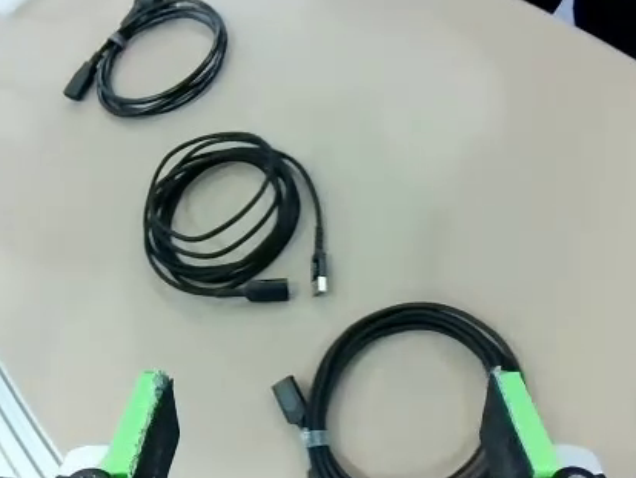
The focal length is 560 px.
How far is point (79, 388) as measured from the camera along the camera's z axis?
0.424 metres

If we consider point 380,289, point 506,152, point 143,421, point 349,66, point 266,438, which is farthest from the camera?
point 349,66

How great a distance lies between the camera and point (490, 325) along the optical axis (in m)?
0.383

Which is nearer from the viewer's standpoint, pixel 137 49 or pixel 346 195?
pixel 346 195

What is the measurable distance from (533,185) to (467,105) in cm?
9.5

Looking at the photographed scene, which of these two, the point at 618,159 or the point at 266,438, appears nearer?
the point at 266,438

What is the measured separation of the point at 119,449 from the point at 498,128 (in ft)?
1.363

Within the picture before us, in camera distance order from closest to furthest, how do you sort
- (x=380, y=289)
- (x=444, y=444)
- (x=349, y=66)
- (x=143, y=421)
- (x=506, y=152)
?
(x=143, y=421)
(x=444, y=444)
(x=380, y=289)
(x=506, y=152)
(x=349, y=66)

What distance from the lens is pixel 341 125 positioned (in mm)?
482

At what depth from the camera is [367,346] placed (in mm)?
395

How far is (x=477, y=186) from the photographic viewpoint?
1.416 feet

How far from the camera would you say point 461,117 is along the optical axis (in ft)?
1.516

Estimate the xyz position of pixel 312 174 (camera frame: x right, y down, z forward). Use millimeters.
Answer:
(-4, -54, 466)

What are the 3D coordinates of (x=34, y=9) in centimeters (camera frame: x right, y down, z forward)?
(-40.9, -33.3, 68.5)

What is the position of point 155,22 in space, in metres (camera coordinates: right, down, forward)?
(-0.186, -0.250, 0.590)

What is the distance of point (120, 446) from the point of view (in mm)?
114

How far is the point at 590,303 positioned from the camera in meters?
0.374

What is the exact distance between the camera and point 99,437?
1.319 feet

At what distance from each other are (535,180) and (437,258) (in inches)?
4.18

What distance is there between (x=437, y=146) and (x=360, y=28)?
0.536ft

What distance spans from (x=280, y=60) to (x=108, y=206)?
8.61 inches

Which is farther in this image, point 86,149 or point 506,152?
point 86,149

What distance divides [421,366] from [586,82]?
0.978 ft
